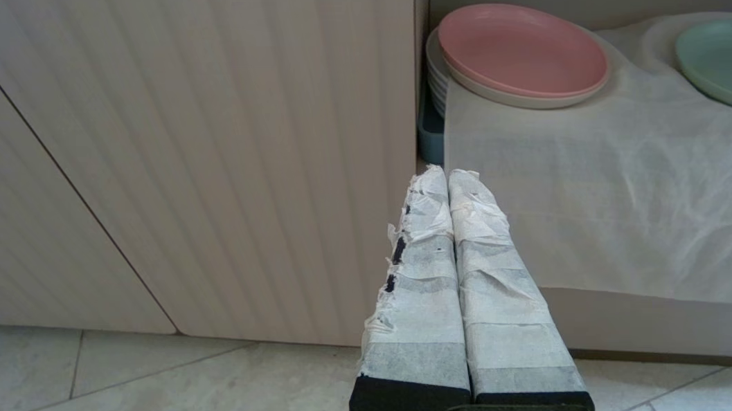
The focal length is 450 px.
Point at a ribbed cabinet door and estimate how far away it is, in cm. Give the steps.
Pixel: (194, 138)
Edges: (51, 151), (414, 151)
Size in pixels = 414 − 51 = 363 px
True size ≈ 39.0 cm
Distance from the camera = focal length × true size / size in pixels = 450 × 39.0 / 363 = 48.3 cm
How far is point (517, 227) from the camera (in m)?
0.53
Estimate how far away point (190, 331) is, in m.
0.76
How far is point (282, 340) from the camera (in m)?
0.75
